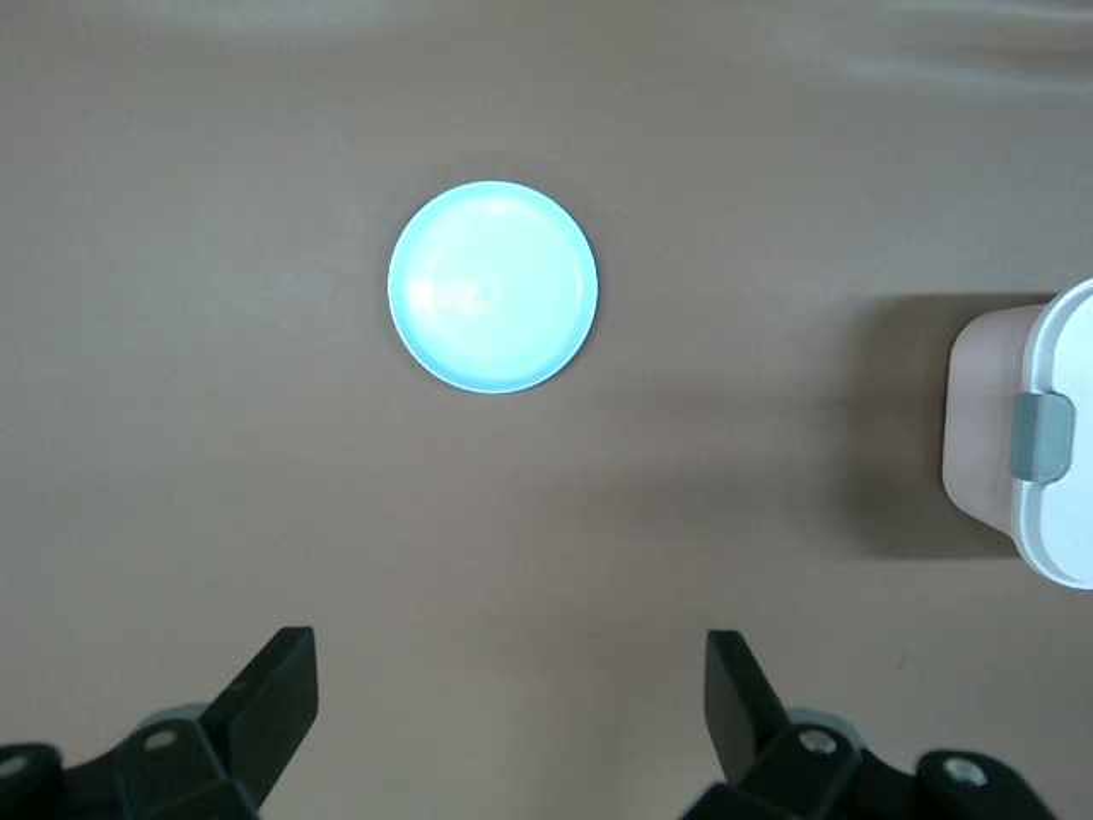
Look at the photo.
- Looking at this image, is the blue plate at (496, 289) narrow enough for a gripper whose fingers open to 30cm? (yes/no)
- yes
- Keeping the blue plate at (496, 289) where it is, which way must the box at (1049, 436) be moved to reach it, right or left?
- left
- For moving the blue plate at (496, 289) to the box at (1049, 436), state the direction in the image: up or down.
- down
